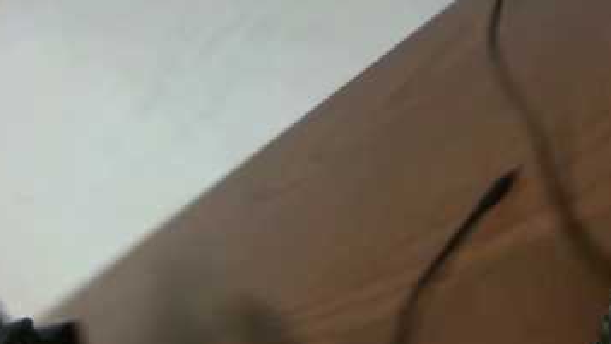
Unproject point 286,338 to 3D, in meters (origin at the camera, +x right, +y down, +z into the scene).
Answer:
(-0.014, 0.122, 0.413)

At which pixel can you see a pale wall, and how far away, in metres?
[204, 38], 0.624 metres

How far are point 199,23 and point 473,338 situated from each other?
0.456 metres

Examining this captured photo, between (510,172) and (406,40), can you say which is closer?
(510,172)

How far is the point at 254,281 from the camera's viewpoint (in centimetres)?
50.2

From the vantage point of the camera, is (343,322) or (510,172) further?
(343,322)

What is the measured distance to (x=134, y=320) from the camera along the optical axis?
2.111ft

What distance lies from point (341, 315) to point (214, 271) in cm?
22.6

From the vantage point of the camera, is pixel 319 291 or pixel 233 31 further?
pixel 233 31

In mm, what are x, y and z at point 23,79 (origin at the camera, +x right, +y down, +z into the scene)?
(-352, -115, 684)

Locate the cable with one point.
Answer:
[457,238]

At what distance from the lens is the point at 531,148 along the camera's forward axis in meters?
0.353

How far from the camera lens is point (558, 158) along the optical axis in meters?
0.330

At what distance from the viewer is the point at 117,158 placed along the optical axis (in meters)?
0.747

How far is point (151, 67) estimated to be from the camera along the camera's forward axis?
2.149 feet

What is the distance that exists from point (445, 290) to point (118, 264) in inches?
24.17

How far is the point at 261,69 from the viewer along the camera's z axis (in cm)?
64.3

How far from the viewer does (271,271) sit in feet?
1.609

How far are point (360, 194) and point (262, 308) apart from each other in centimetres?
12.5
